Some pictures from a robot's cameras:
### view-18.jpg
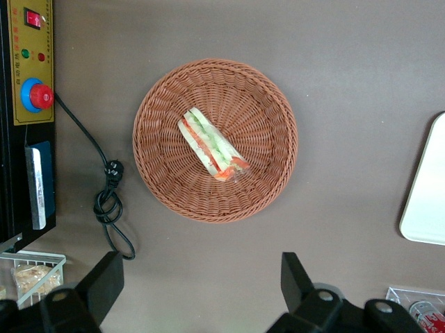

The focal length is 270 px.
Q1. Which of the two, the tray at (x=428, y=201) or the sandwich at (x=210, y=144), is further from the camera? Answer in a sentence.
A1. My answer is the tray.

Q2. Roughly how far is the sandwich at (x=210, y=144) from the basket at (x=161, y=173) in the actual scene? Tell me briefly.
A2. About 14.5 centimetres.

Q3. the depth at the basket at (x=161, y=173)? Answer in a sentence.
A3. Its depth is about 52.7 centimetres.

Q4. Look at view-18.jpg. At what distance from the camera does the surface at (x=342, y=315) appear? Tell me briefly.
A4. Approximately 9.8 centimetres.

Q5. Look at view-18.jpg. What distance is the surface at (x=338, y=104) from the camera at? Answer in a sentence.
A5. The surface at (x=338, y=104) sits about 50.4 centimetres away.

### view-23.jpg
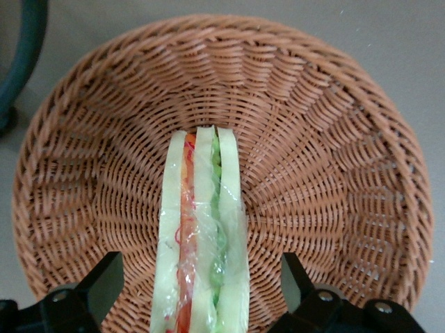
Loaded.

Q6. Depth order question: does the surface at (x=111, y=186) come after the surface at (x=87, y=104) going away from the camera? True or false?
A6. True.

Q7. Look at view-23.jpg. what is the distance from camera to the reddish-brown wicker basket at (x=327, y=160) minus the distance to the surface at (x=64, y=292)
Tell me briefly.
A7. Around 10.6 centimetres deeper.

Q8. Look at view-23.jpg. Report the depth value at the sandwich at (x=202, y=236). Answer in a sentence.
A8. The depth is 15.2 centimetres.

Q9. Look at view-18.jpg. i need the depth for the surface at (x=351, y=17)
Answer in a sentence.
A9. That's 46.7 centimetres.

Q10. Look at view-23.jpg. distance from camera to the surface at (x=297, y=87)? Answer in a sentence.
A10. It's about 18.7 centimetres away.

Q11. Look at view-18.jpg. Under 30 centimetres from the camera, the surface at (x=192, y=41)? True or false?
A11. False.

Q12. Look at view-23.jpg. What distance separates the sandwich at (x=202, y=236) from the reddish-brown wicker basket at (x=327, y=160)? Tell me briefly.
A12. Just about 12.1 centimetres.

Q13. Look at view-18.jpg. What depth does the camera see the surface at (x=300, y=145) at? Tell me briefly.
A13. About 52.7 centimetres from the camera.

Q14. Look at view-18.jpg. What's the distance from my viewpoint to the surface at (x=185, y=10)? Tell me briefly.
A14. Somewhere near 48.0 centimetres.

